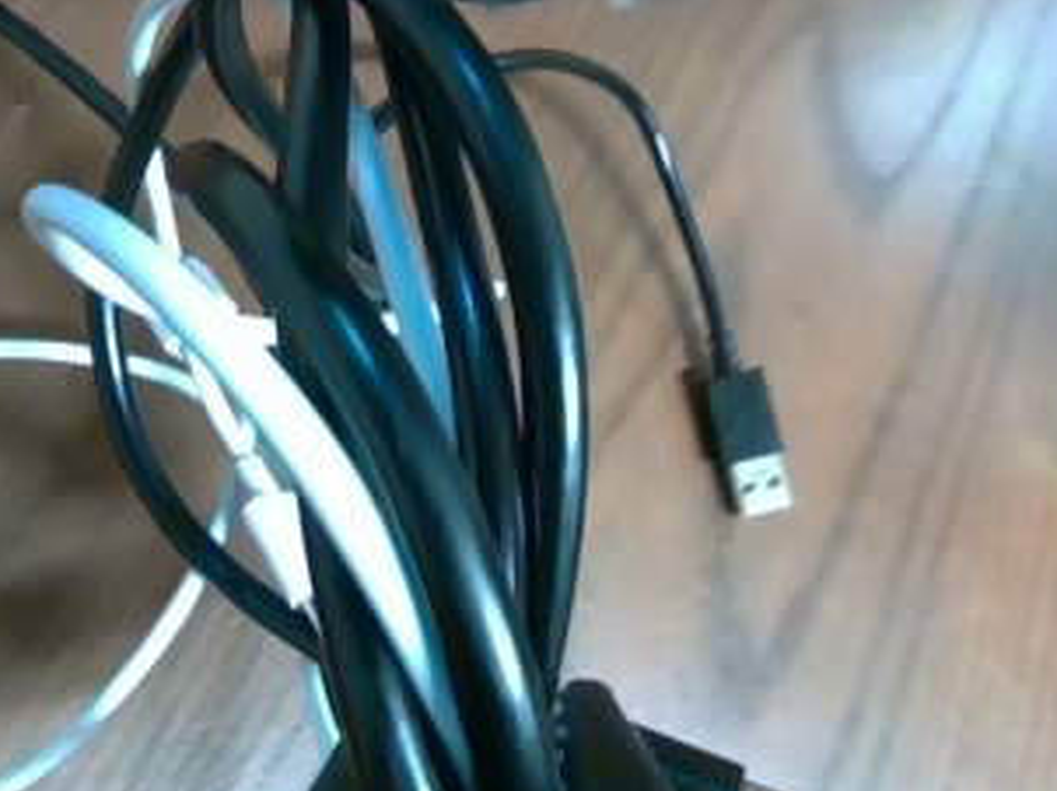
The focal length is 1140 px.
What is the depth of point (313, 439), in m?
0.073
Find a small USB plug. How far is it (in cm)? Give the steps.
Location: (740, 407)
Opposite edges: (728, 372), (763, 511)
Size in the image = √((763 - 728)² + (511 - 372)²) = 143 px
Actual size ≈ 3.4 cm
Depth = focal length · actual size / size in the image = 1140 · 3.4 / 143 = 27.1 cm
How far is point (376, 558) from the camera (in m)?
0.072
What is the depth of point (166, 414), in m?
0.209
